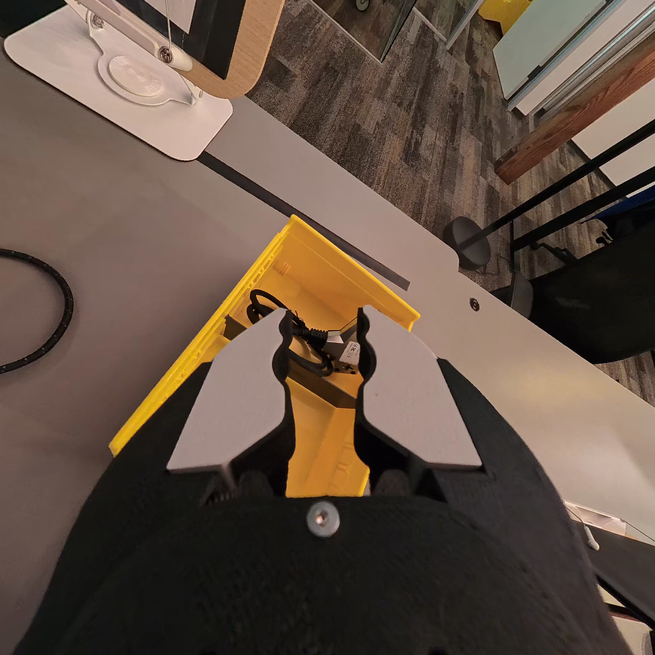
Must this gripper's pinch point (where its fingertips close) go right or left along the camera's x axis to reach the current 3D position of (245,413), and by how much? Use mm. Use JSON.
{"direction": "left", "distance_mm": 21}

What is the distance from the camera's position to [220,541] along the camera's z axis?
0.155ft

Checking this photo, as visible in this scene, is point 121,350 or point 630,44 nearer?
point 121,350

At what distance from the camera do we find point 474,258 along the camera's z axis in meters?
1.804

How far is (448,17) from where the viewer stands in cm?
306.3

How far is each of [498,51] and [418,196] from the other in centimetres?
318.5

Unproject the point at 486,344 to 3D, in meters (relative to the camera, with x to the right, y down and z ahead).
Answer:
(0.370, 0.040, 0.638)

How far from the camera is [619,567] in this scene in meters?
0.326

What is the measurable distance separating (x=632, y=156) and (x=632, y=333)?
4.554 metres

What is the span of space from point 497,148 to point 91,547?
356.4cm

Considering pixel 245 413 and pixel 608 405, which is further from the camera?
pixel 608 405

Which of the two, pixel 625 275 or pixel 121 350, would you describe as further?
pixel 625 275

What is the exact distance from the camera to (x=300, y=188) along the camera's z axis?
0.475 metres

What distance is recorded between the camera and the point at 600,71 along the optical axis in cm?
302.9

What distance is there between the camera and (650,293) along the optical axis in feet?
2.909

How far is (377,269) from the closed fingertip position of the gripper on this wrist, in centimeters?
38.8

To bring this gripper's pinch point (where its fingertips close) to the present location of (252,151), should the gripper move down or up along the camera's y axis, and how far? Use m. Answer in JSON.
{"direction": "up", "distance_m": 0.281}

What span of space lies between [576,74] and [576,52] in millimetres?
193

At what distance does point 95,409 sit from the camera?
10.86 inches

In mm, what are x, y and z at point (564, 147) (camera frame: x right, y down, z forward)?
(3114, -2369, 3617)

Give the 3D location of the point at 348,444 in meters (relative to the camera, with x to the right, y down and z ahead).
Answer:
(0.024, 0.138, 0.325)

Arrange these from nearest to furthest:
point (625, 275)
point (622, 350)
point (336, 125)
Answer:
point (625, 275) < point (622, 350) < point (336, 125)

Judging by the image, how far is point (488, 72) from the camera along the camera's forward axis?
313.3 cm

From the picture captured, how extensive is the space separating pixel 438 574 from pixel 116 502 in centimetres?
6.2

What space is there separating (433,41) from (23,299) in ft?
12.871

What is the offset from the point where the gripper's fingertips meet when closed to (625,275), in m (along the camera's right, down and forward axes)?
(0.956, -0.160, 0.734)

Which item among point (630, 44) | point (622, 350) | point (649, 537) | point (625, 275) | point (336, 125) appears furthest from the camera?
point (630, 44)
